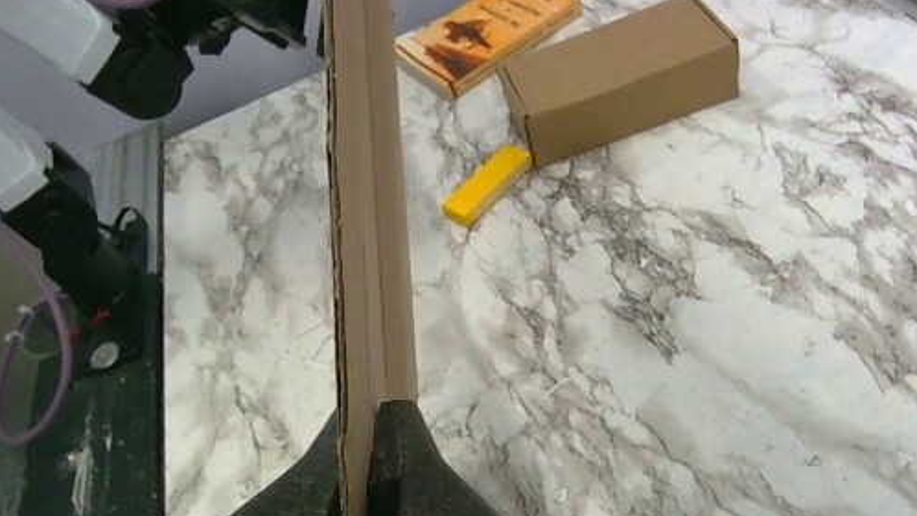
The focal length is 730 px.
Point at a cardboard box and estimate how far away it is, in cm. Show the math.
Position in the image: (658, 65)
Opposite edges: (515, 116), (735, 37)
Apparent size = sqrt((735 - 515)^2 + (116 - 37)^2) = 234 px
Physical size ≈ 18.6 cm
Depth = focal length * physical size / apparent size = 730 * 18.6 / 234 = 58.0 cm
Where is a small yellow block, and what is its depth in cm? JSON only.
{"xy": [510, 163], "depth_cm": 62.9}
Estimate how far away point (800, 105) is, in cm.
58.2
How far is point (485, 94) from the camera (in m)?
0.726
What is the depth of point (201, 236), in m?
0.732
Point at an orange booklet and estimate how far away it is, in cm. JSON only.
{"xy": [463, 46], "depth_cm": 75.3}
